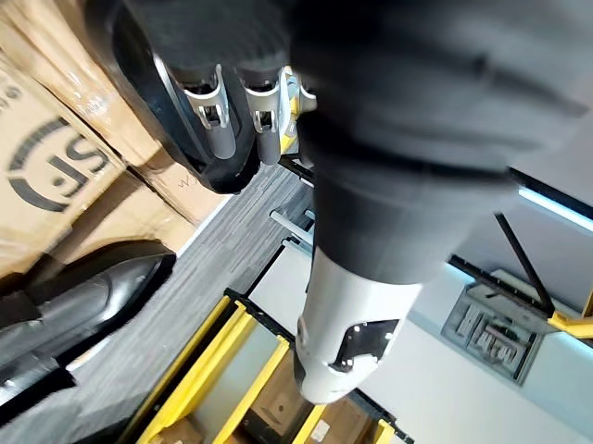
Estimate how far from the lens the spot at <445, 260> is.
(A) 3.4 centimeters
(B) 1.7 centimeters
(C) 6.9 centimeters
C

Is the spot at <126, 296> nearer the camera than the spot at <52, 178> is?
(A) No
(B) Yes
A

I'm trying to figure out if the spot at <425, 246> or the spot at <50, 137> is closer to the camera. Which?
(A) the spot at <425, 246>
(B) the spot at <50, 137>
A

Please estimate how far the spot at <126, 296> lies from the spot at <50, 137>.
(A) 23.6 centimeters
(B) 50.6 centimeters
A

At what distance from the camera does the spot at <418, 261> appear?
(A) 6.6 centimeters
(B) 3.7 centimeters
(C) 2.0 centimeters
A

